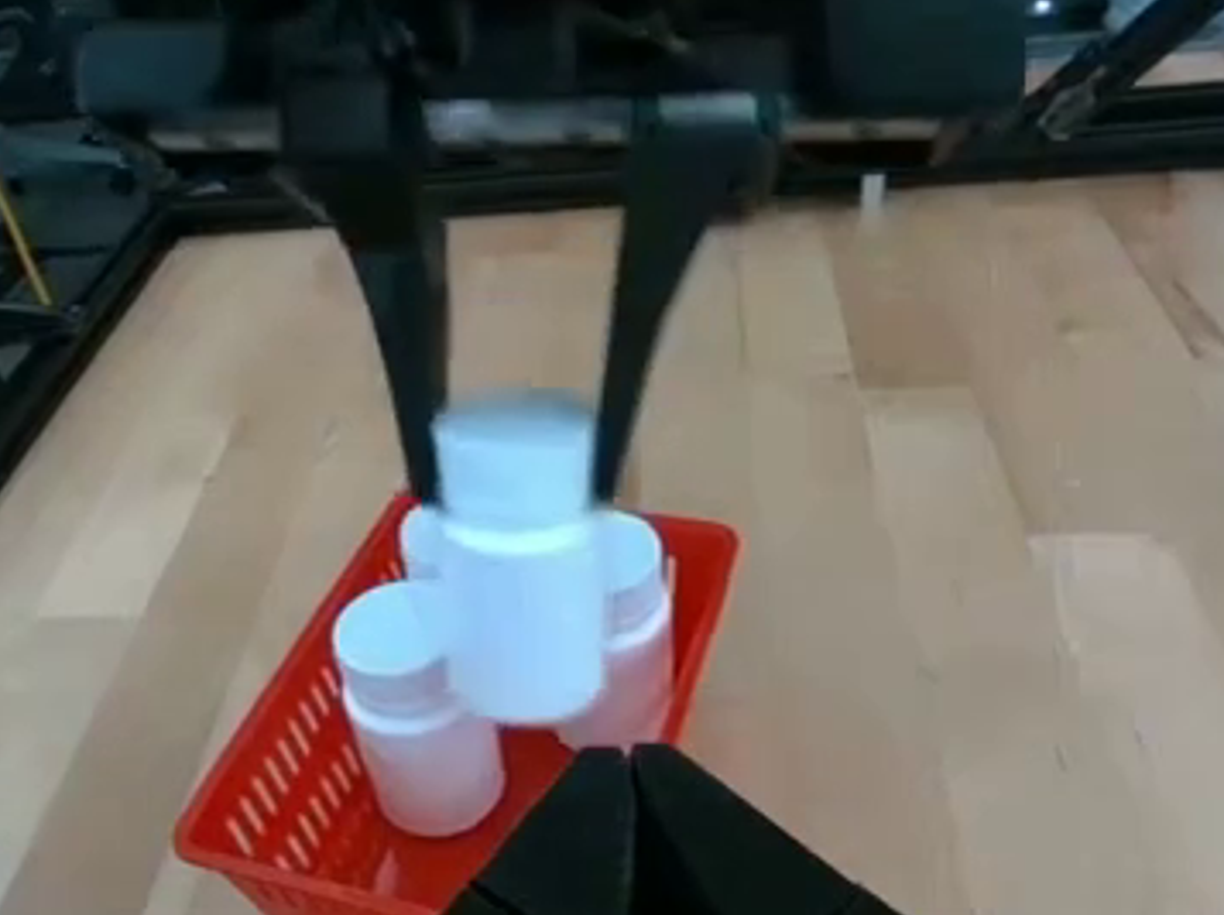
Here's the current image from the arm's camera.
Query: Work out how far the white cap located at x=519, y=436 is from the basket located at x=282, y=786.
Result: My estimate is 0.129m.
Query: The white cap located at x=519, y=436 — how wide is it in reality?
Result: Looks like 0.033m.
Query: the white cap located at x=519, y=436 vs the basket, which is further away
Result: Probably the basket.
